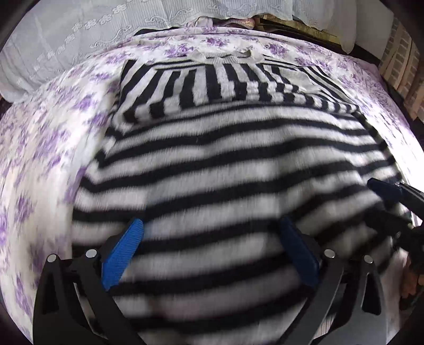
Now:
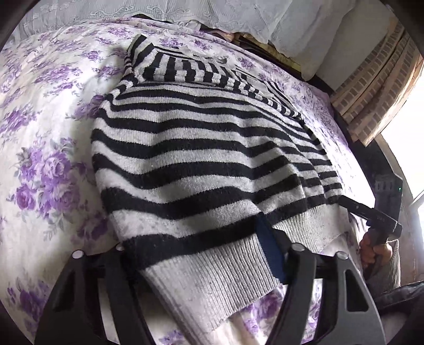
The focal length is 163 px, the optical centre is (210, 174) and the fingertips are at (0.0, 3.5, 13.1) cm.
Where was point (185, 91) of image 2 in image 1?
[180, 132]
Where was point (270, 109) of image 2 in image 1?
[319, 116]
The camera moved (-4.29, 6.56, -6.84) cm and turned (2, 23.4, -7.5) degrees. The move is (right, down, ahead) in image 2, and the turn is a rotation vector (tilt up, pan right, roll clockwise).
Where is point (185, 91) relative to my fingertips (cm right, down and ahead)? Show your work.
Same point in image 1: (180, 132)
Lens distortion: large, but it mostly cancels out here
Without the rotation = (180, 132) rotated by (-2, -23.4, 7.5) degrees = (109, 122)
Parallax in x = 109 - 185 = -76 px
Pixels from centre = 109 - 210 = -101 px
Depth = (focal length × move right - pixels from centre × move ahead) / parallax = (163 × (-4.29) - (-101) × (-6.84)) / (-76) = (-699.27 - 690.84) / (-76) = -1390.11 / (-76) = 18.3 cm
Right of the camera ≈ -3.1 cm
Down from the camera ≈ -10.3 cm
From the fingertips = (right, down, depth) - fingertips = (-3.1, -10.3, 18.3) - (0.0, 3.5, 13.1) = (-3.1, -13.8, 5.2) cm
Between the fingers? no
